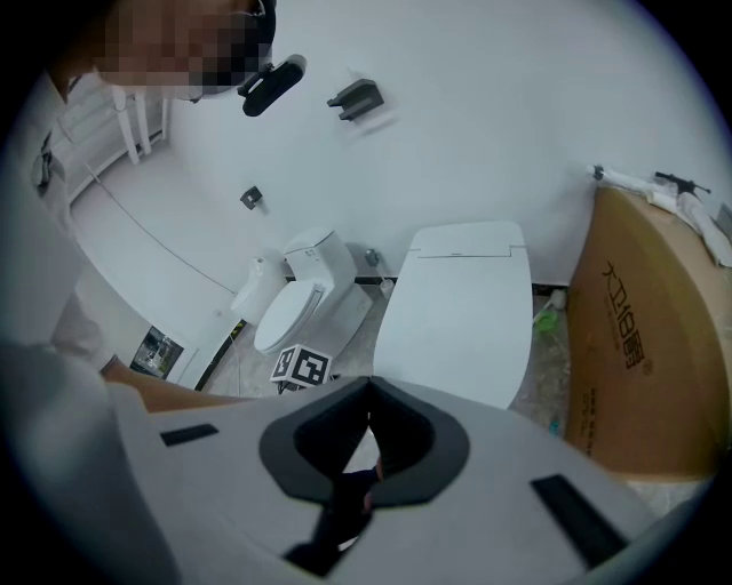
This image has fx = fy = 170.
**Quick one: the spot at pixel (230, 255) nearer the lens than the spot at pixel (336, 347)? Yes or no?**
no

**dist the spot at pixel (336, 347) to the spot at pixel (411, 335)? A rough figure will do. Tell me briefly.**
Roughly 74 centimetres in a straight line.

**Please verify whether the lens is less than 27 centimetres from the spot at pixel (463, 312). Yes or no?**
no

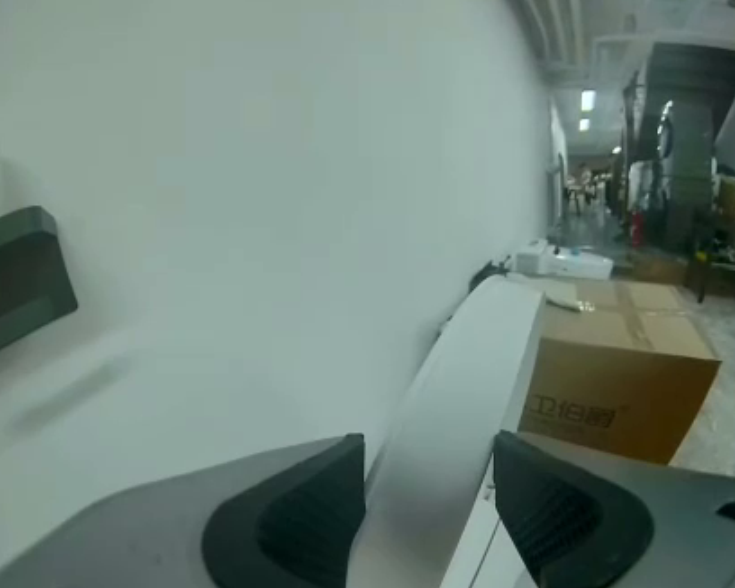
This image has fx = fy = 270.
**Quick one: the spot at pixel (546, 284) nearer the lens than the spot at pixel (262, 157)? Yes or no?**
no

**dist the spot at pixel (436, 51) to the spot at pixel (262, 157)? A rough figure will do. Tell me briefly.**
Roughly 73 centimetres in a straight line.

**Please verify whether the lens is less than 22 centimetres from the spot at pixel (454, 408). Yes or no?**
yes

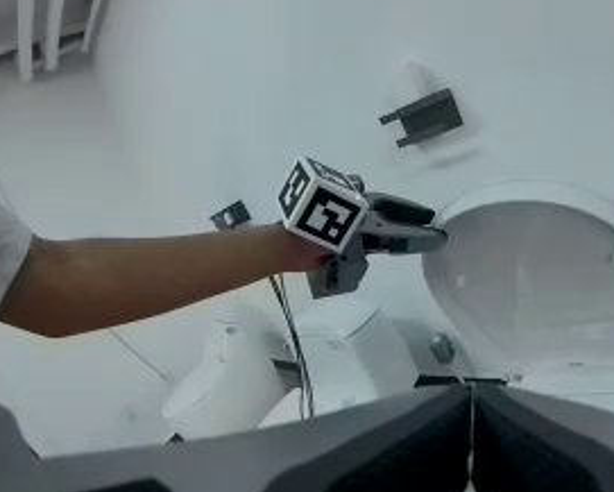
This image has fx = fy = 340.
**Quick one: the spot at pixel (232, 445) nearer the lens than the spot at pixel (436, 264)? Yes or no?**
yes

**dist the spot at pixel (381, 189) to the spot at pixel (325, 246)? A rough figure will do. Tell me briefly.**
Roughly 69 centimetres in a straight line.

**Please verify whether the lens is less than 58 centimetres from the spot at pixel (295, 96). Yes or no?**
no

